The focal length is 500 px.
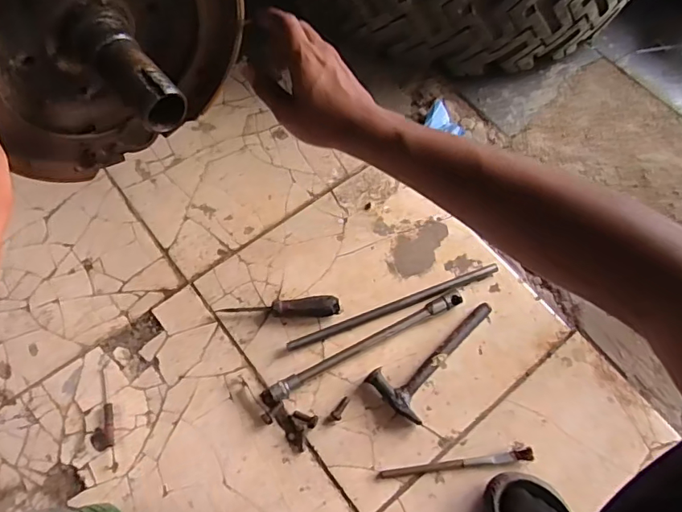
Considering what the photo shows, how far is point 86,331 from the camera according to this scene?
2.237ft

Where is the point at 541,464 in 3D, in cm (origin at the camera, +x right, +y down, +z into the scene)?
(25.5, 26.4, 64.1)

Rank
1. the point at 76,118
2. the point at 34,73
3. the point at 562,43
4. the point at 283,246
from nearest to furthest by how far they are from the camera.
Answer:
the point at 34,73
the point at 76,118
the point at 283,246
the point at 562,43

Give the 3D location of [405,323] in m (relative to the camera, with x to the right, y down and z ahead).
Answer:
(0.089, 0.093, 0.692)

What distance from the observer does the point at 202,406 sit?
653mm

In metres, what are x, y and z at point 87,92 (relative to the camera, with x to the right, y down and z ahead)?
(-0.231, -0.148, 0.450)

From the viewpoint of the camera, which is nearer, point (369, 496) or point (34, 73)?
point (34, 73)

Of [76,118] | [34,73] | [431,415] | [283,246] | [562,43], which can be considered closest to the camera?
[34,73]

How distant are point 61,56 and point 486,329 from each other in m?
0.599

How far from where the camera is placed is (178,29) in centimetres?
45.8

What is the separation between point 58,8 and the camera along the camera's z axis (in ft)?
1.228

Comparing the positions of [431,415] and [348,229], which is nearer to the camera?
[431,415]

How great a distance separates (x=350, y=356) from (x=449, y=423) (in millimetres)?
157

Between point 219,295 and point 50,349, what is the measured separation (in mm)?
233

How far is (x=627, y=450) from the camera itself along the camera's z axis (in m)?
0.659

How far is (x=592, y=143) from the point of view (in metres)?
0.872

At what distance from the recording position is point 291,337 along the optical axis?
688 mm

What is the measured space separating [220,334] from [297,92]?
0.387 m

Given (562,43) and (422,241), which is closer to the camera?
(422,241)

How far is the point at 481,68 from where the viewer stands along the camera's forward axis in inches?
34.64

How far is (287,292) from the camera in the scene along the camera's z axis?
0.716 meters

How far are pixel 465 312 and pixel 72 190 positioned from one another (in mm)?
624

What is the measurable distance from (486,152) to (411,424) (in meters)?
0.414
